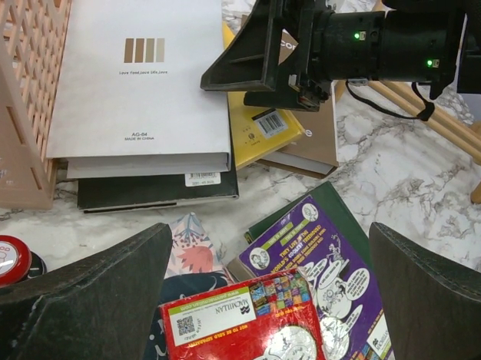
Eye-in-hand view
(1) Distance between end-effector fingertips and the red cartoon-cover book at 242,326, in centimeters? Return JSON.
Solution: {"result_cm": 16.2}
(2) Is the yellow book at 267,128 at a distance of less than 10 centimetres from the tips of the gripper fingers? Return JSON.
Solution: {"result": false}
